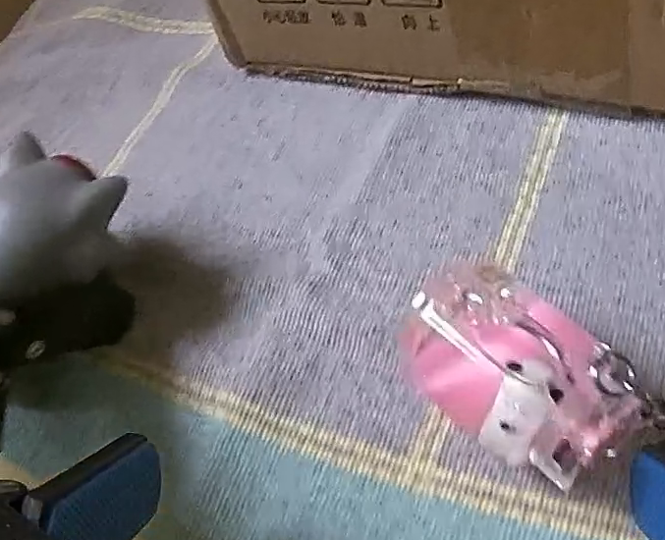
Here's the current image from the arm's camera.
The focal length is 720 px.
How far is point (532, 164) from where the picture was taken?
20.6 centimetres.
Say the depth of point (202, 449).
18.0 centimetres.
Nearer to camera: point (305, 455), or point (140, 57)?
Point (305, 455).
